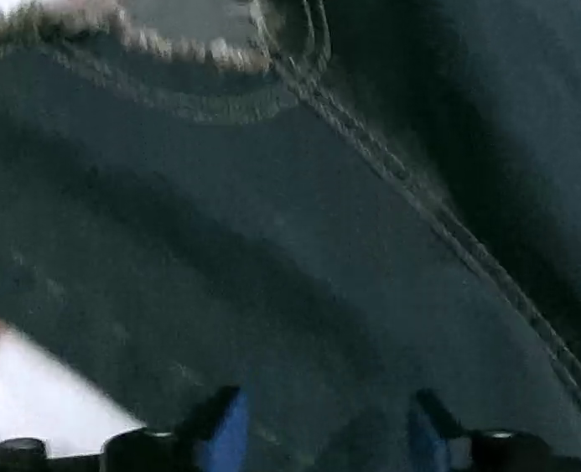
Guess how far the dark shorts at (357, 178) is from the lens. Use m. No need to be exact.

Somewhere near 0.21 m.

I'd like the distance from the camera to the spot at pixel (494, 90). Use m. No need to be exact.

I'd estimate 0.20 m.

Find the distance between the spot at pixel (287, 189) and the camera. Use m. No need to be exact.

Depth: 0.20 m.

